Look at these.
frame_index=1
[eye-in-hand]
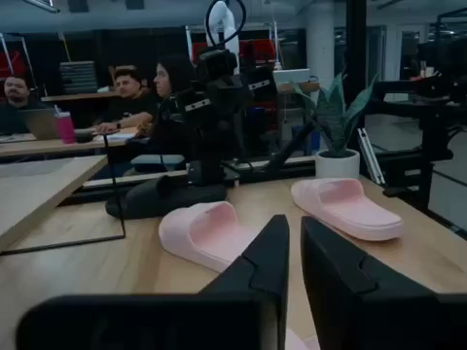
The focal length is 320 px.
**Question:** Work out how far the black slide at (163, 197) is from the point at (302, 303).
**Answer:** 0.403 metres

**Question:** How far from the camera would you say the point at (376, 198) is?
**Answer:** 0.614 metres

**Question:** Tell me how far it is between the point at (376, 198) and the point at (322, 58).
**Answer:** 4.072 metres

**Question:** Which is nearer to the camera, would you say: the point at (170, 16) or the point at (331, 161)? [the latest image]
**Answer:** The point at (331, 161)

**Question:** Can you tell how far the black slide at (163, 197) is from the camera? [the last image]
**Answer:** 0.670 metres

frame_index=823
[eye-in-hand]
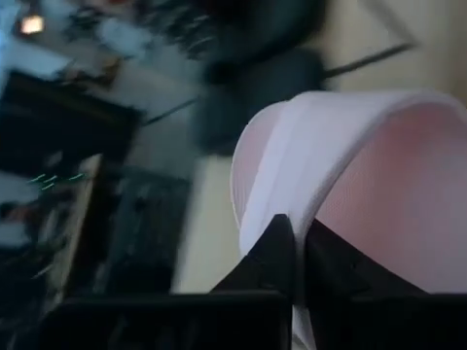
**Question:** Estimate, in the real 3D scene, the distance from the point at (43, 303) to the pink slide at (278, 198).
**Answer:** 2.996 metres

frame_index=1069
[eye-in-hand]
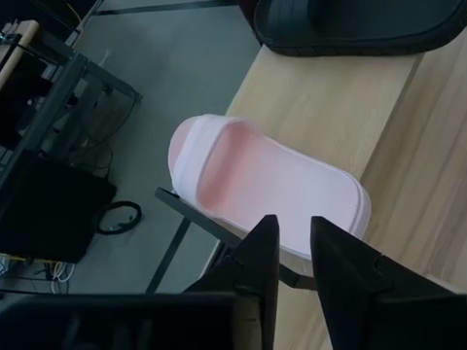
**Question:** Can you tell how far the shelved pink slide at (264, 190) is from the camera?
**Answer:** 0.283 metres

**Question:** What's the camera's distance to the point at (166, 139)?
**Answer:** 2.254 metres

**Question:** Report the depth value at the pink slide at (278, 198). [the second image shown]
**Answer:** 0.113 metres

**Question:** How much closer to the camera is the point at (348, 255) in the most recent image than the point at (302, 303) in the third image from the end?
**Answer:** 0.277 metres

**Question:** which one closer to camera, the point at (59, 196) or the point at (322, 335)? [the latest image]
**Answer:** The point at (322, 335)

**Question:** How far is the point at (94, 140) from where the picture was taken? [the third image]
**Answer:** 2.894 metres

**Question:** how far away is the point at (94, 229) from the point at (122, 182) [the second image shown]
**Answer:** 0.438 metres

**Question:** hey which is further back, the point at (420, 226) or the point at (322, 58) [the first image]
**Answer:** The point at (322, 58)

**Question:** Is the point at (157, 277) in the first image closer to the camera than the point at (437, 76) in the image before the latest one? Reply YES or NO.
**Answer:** NO

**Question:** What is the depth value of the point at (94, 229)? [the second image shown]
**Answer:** 2.658 metres

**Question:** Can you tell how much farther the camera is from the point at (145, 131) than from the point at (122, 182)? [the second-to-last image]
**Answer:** 1.182 metres

